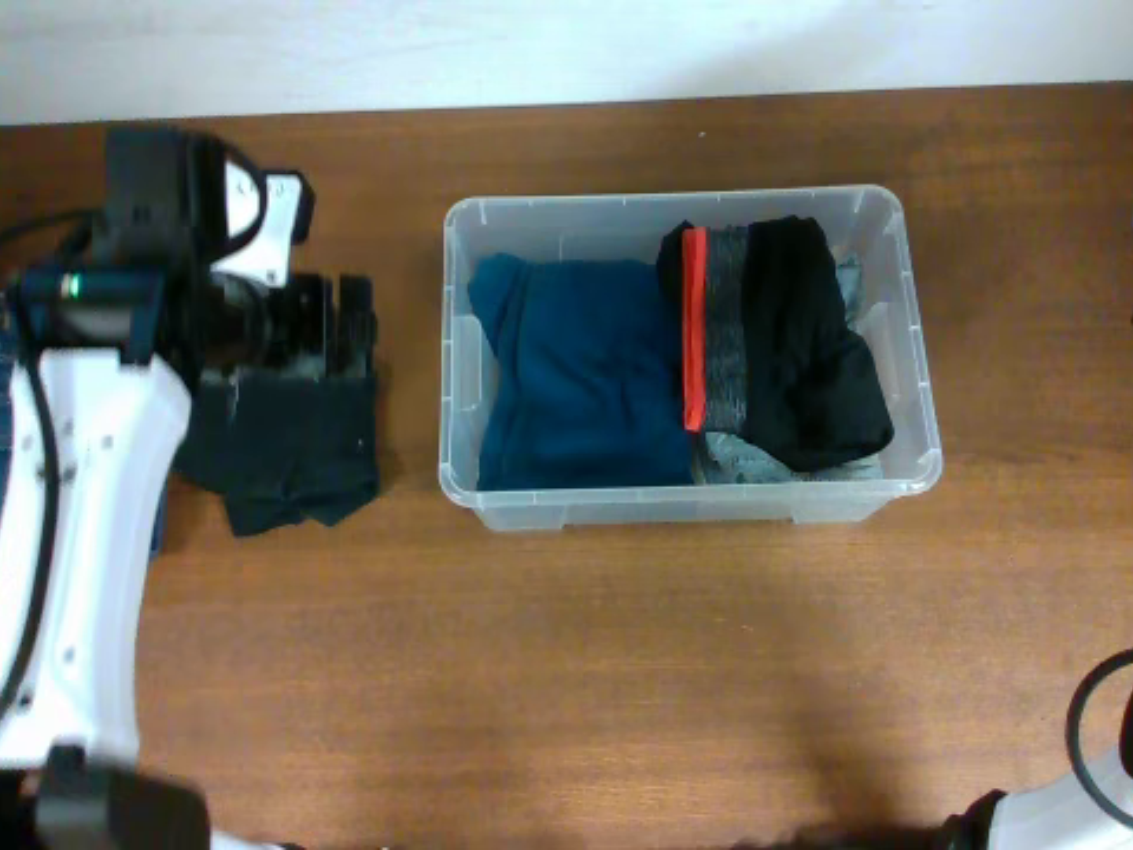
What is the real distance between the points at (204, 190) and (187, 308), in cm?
10.1
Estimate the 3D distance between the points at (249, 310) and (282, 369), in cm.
6.3
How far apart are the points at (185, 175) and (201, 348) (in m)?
0.10
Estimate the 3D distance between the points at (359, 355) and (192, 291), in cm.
18.4
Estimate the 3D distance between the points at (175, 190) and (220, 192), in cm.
3.9
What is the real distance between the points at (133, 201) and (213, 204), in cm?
4.3
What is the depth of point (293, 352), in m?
0.67
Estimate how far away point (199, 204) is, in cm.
56.6
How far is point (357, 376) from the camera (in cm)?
68.1
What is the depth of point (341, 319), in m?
0.68
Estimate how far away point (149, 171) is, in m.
0.54
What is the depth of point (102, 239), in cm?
54.4
